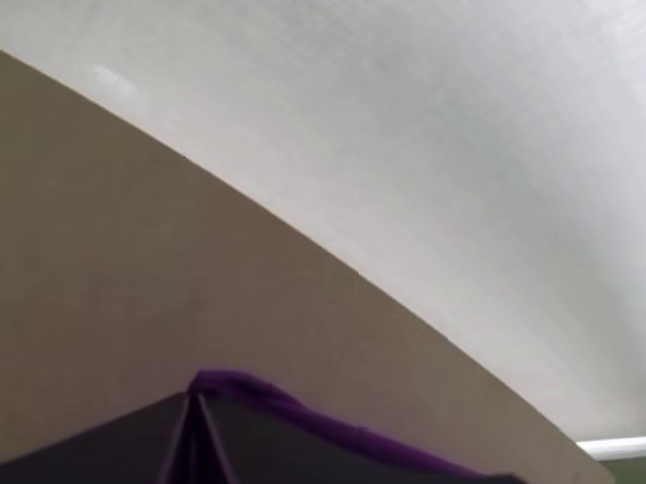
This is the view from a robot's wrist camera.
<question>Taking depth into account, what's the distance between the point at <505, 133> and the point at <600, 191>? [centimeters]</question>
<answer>9.1cm.</answer>
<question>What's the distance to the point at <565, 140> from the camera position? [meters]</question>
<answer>0.268m.</answer>
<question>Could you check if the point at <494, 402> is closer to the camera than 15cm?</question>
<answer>No.</answer>
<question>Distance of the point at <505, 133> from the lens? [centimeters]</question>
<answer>27.6cm.</answer>
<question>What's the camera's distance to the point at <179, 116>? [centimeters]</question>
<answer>30.5cm.</answer>
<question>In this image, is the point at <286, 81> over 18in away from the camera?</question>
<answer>No.</answer>
